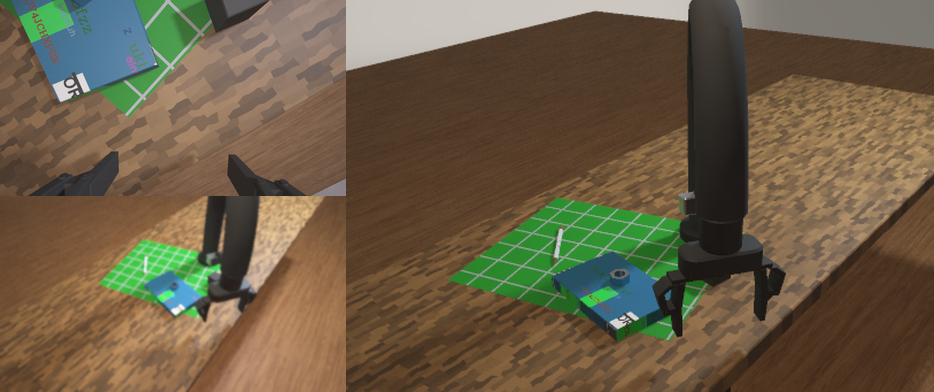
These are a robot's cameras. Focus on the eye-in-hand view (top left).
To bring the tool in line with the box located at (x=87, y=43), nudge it left.
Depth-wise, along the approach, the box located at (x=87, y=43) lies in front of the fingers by 0.016 m.
